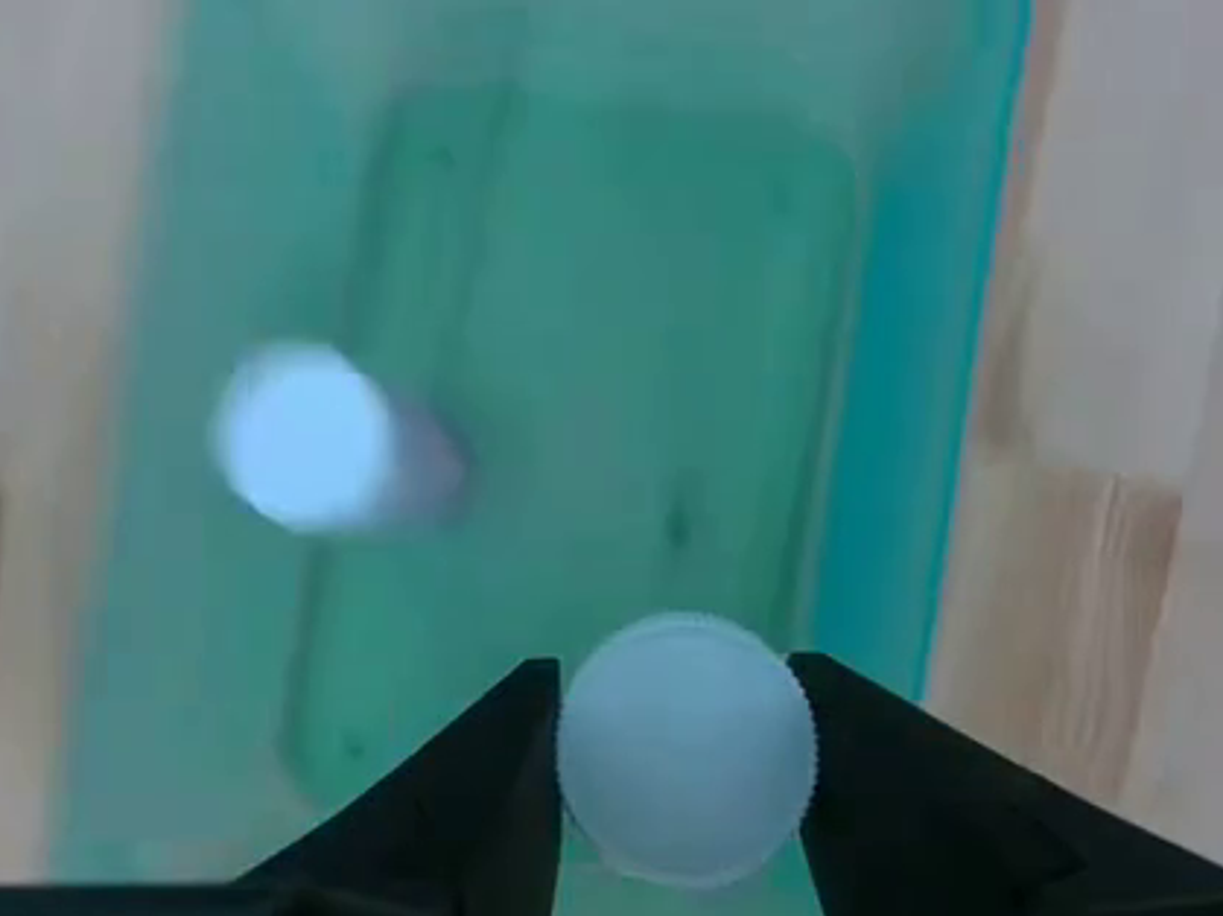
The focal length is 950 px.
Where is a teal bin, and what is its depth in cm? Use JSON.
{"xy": [617, 214], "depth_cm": 21.0}
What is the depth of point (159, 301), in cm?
21.6
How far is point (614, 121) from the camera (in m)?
0.210
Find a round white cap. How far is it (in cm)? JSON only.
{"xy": [305, 439], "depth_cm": 14.7}
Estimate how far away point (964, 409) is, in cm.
20.4
